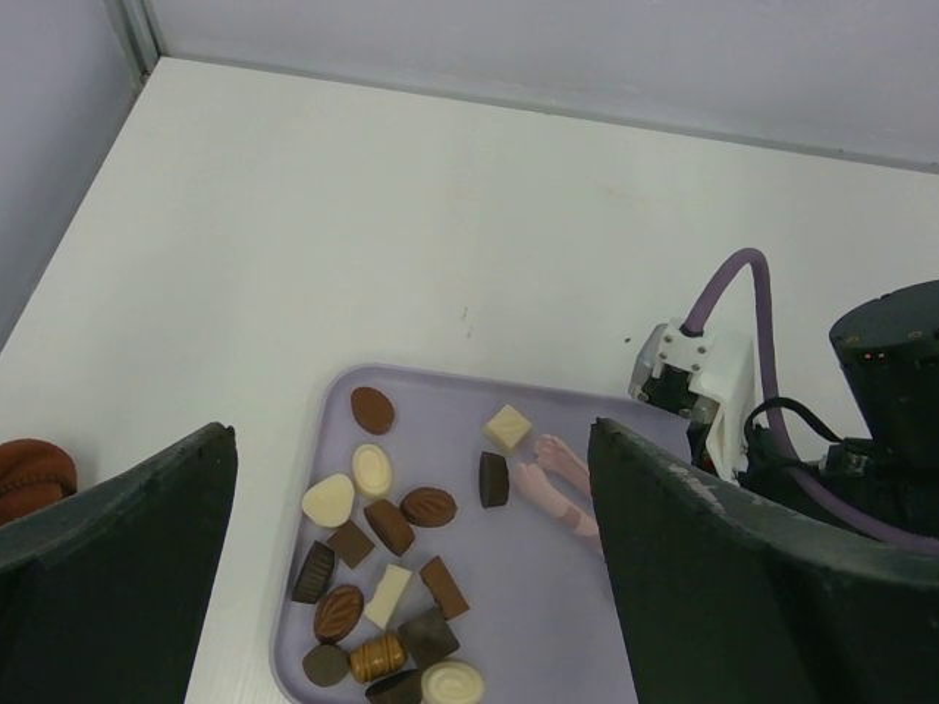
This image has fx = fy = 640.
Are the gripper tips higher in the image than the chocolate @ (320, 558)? yes
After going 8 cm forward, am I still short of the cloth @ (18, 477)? yes
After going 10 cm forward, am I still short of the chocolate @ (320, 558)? no
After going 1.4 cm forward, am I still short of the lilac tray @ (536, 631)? yes
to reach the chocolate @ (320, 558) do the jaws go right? no
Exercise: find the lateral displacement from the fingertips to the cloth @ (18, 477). 229 mm to the left
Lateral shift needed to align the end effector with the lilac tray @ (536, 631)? 73 mm to the right
